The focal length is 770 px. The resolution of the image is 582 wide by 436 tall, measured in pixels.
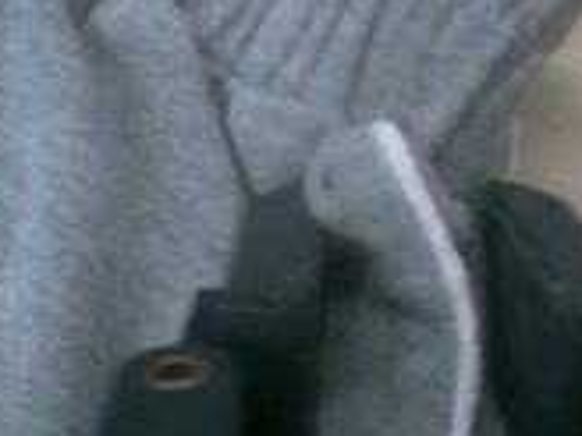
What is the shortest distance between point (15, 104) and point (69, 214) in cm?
2.2

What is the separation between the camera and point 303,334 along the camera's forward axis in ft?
0.237

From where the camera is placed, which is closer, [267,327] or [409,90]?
[267,327]

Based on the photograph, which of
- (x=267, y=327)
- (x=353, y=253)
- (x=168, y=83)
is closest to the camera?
(x=267, y=327)

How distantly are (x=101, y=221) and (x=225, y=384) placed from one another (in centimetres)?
3.8

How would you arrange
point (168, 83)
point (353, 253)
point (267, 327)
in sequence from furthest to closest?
1. point (168, 83)
2. point (353, 253)
3. point (267, 327)

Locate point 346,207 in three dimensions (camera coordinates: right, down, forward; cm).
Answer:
(0.7, -0.1, 9.2)

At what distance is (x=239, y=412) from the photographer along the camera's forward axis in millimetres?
63

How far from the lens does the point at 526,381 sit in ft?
0.250

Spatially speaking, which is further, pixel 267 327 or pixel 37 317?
pixel 37 317

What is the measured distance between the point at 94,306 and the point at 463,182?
4.7 cm

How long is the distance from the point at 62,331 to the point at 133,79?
3.9 cm

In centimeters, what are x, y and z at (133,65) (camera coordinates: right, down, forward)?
(-2.3, -2.2, 11.3)

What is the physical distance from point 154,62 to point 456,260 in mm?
54

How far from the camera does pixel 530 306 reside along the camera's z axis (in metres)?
0.075

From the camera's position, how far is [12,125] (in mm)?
104

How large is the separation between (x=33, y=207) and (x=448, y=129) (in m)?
0.052

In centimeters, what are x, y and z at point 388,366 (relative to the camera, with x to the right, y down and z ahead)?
(1.1, 1.7, 8.7)

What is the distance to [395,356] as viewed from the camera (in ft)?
0.286

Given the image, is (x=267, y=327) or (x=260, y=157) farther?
(x=260, y=157)

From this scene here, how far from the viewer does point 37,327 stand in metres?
0.091

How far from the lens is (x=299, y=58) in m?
0.108

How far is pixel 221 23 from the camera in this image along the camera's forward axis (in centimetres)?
11.7
